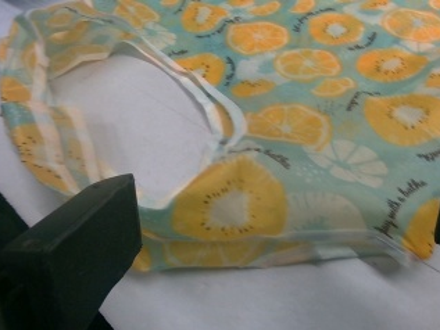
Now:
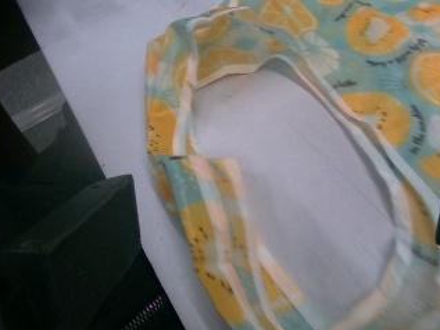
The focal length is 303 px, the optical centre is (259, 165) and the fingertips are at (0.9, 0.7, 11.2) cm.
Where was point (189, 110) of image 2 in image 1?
[44, 87]
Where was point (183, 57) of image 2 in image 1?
[31, 44]
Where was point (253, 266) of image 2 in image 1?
[90, 172]
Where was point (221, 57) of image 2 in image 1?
[77, 51]
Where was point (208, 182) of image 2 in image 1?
[42, 113]
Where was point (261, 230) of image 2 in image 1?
[108, 158]
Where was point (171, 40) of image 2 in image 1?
[17, 32]
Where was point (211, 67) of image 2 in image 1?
[69, 58]
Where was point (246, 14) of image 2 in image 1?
[84, 8]
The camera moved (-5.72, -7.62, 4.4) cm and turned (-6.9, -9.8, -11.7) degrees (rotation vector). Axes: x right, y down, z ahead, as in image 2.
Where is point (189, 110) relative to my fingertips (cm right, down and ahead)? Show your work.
In image 1: (44, 87)
Lens distortion: small
Without the rotation = (44, 87) rotated by (6.9, 9.8, 11.7) degrees = (128, 21)
Shift in y = 21 - 110 = -89 px
Pixels from centre = 21 - 165 = -144 px
Depth = (focal length · move down - pixels from centre · move ahead) / shift = (303 · (-7.62) - (-144) · 4.4) / (-89) = (-2308.86 - (-633.6)) / (-89) = -1675.26 / (-89) = 18.8 cm
Right of the camera = (x - centre x) · depth / focal length = (189 - 259) · 18.8 / 303 = -4.3 cm
Down from the camera = (y - centre y) · depth / focal length = (110 - 165) · 18.8 / 303 = -3.4 cm
Offset = (right, down, depth) - fingertips = (-4.3, -3.4, 18.8) - (0.9, 0.7, 11.2) = (-5.2, -4.1, 7.6) cm
Between the fingers? no
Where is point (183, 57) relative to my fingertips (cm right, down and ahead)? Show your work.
In image 1: (31, 44)
Lens distortion: small
Without the rotation = (31, 44) rotated by (6.9, 9.8, 11.7) degrees = (123, -24)
Shift in y = -24 - 57 = -81 px
Pixels from centre = -24 - 165 = -189 px
Depth = (focal length · move down - pixels from centre · move ahead) / shift = (303 · (-7.62) - (-189) · 4.4) / (-81) = (-2308.86 - (-831.6)) / (-81) = -1477.26 / (-81) = 18.2 cm
Right of the camera = (x - centre x) · depth / focal length = (183 - 259) · 18.2 / 303 = -4.6 cm
Down from the camera = (y - centre y) · depth / focal length = (57 - 165) · 18.2 / 303 = -6.5 cm
Offset = (right, down, depth) - fingertips = (-4.6, -6.5, 18.2) - (0.9, 0.7, 11.2) = (-5.5, -7.2, 7.0) cm
Between the fingers? no
